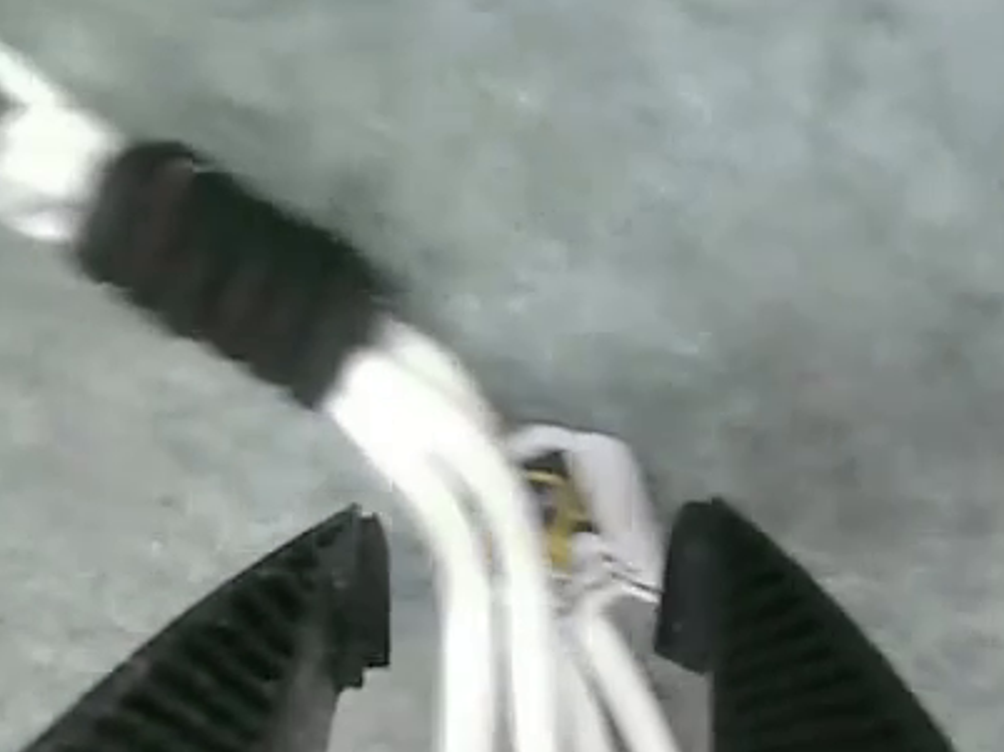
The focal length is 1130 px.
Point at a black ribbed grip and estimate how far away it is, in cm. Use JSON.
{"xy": [241, 276], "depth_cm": 11.6}
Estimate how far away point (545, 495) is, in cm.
13.1
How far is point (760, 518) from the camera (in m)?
0.13
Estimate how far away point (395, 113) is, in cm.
11.1
